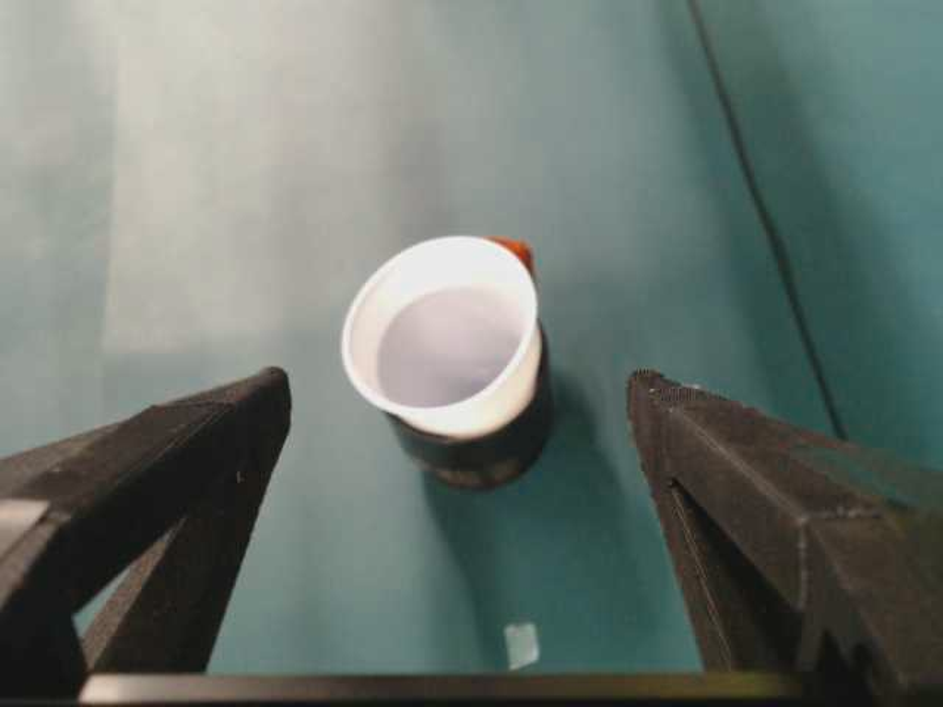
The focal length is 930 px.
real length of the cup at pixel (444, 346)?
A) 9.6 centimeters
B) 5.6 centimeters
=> A) 9.6 centimeters
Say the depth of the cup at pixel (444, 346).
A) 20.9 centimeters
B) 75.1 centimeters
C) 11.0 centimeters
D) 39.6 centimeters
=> D) 39.6 centimeters
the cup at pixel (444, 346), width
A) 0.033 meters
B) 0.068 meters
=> B) 0.068 meters
